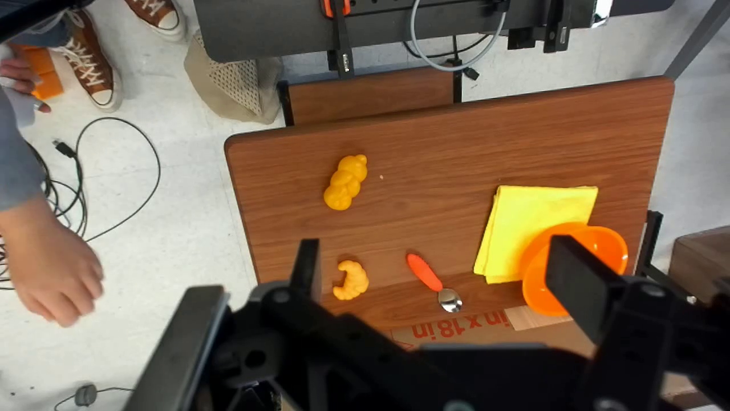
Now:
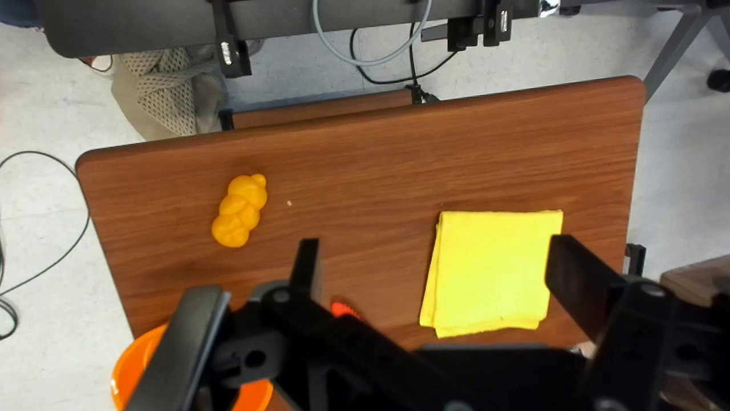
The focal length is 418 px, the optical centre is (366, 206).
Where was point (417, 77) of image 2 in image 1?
[458, 52]
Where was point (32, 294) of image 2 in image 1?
[111, 243]
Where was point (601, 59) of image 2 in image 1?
[635, 34]
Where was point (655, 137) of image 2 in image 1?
[681, 110]
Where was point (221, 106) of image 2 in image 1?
[279, 78]
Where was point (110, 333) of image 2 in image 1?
[176, 277]
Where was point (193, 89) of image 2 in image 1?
[256, 63]
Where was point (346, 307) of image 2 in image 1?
[418, 258]
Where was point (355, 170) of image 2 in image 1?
[433, 152]
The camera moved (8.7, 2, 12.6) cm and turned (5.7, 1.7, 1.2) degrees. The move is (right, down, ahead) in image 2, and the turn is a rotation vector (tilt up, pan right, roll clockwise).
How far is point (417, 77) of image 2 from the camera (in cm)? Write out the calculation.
Match in image 1: (458, 52)
Lens distortion: small
Without the rotation = (458, 52) rotated by (-5.7, -1.7, -1.2) degrees = (440, 97)
Parallax in x = 440 - 417 = 23 px
Pixels from centre = 440 - 366 = 74 px
Depth = (focal length · move right - pixels from centre · move ahead) / parallax = (418 · 8.7 - 74 · 12.6) / 23 = (3636.6 - 932.4) / 23 = 2704.2 / 23 = 117.6 cm
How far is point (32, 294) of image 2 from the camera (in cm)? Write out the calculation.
Match in image 1: (111, 243)
Lens distortion: small
Without the rotation = (111, 243) rotated by (-5.7, -1.7, -1.2) degrees = (91, 292)
Parallax in x = 91 - 32 = 59 px
Pixels from centre = 91 - 366 = -275 px
Depth = (focal length · move right - pixels from centre · move ahead) / parallax = (418 · 8.7 - (-275) · 12.6) / 59 = (3636.6 - (-3465)) / 59 = 7101.6 / 59 = 120.4 cm
